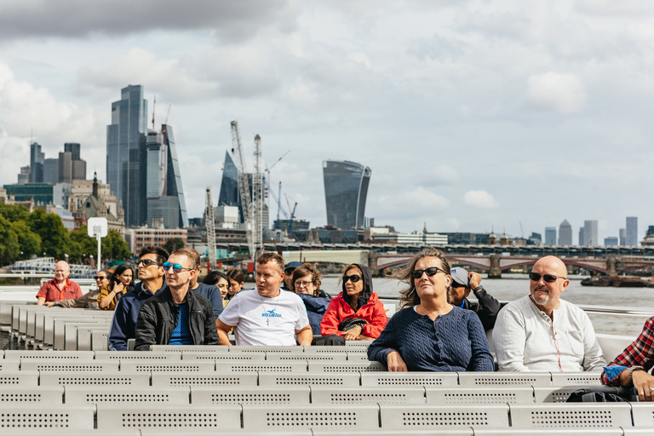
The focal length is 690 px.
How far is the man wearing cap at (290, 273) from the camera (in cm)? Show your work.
Edge pixels: (295, 261), (283, 288)
True size ≈ 39.6 cm
Size in the image = sqrt((295 - 283)^2 + (288 - 261)^2) = 30 px
Depth = focal length * true size / size in the image = 690 * 39.6 / 30 = 910.8 cm
